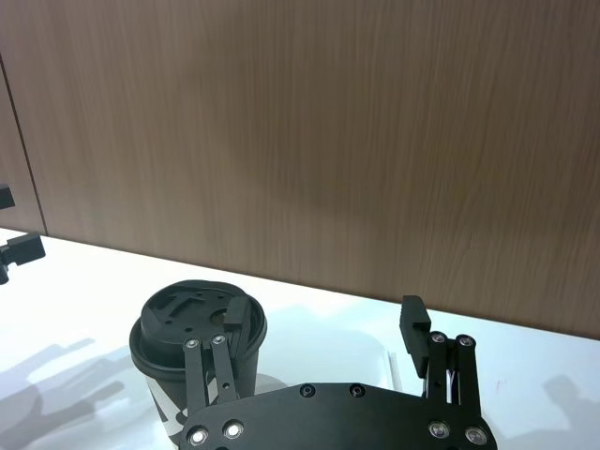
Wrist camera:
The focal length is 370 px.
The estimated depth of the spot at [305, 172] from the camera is 426 mm.
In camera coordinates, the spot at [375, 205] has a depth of 413 mm.
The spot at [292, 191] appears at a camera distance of 440 mm.
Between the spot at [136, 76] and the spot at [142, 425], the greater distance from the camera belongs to the spot at [136, 76].
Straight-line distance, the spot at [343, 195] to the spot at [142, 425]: 290 mm.
